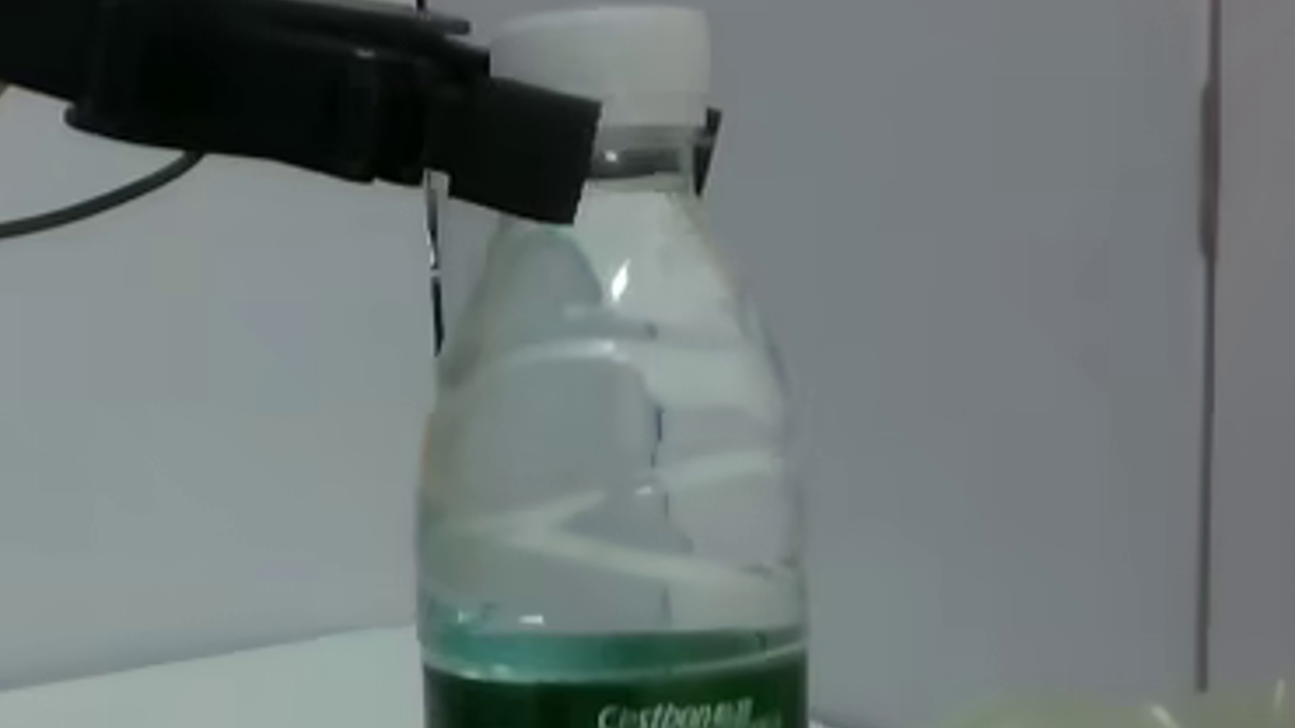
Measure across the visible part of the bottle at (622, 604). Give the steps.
True size ~ 6.0 cm
Edges: (421, 609), (802, 600)
Size in pixels = sqrt((802 - 421)**2 + (609 - 600)**2) = 381 px
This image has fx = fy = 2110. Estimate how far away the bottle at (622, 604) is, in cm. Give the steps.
Depth = focal length * true size / size in pixels = 2110 * 6.0 / 381 = 33.2 cm
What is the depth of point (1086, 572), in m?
0.63
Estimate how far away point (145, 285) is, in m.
0.87
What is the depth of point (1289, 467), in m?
0.56
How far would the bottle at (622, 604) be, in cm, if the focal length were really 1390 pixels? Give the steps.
Depth = focal length * true size / size in pixels = 1390 * 6.0 / 381 = 21.9 cm
